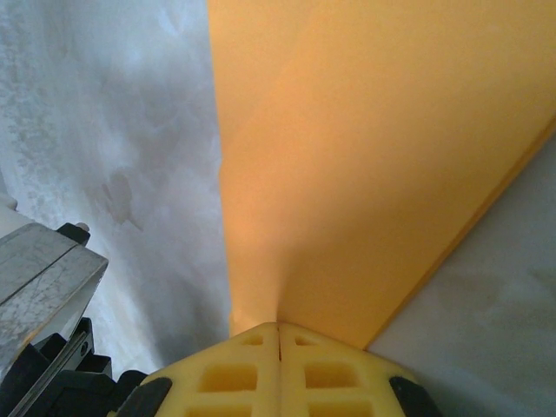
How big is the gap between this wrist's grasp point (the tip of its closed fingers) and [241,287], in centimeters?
1.9

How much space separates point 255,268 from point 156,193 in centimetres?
5.8

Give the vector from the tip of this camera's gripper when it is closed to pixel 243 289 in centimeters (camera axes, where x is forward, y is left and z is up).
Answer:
(0.8, 1.1, 1.2)

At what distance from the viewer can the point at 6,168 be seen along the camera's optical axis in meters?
0.469

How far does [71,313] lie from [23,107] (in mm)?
254

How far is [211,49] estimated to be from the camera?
0.084m

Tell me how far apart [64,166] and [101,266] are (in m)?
0.166

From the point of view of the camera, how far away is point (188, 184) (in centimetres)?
11.0

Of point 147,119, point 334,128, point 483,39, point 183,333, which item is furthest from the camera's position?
point 183,333

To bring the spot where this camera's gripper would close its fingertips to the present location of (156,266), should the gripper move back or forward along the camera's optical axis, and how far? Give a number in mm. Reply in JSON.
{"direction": "forward", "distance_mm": 56}

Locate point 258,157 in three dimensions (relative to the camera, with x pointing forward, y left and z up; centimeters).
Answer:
(8.2, 0.5, 1.3)

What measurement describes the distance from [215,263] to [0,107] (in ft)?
1.282

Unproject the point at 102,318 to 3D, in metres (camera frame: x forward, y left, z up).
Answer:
(0.265, 0.137, -0.083)

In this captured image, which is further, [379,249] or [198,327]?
[198,327]

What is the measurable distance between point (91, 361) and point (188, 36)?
0.488ft

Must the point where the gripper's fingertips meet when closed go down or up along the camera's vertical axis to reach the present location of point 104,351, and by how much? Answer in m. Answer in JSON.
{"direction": "down", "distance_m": 0.087}

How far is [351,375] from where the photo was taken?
0.069 metres

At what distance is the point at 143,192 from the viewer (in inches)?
5.45

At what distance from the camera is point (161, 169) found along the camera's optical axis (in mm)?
121

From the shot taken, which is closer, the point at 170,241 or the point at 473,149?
the point at 473,149

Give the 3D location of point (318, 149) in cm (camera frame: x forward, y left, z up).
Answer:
(6.8, -0.8, 1.2)

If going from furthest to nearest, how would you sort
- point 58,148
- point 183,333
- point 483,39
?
point 58,148 > point 183,333 > point 483,39

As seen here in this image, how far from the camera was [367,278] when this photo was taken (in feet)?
0.222

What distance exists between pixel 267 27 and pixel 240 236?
0.053m

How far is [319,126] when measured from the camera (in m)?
0.067

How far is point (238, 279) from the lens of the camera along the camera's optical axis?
102 mm

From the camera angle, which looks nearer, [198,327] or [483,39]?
[483,39]
